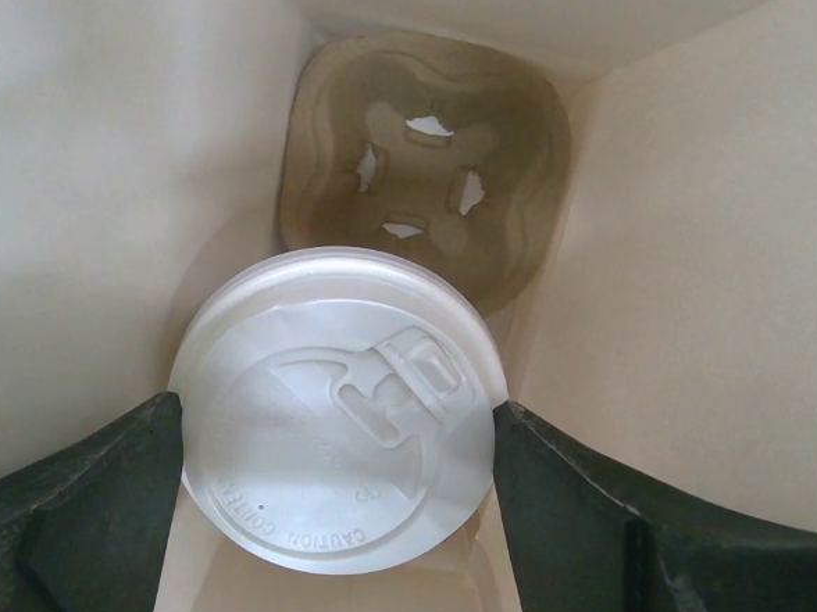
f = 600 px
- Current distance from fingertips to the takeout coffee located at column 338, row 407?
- That's about 0.4 inches.
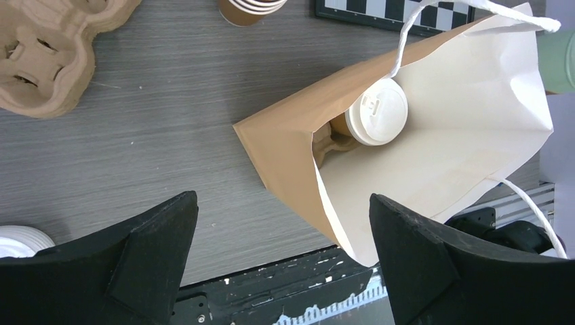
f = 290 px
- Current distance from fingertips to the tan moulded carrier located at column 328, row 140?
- That's about 12.0 inches.
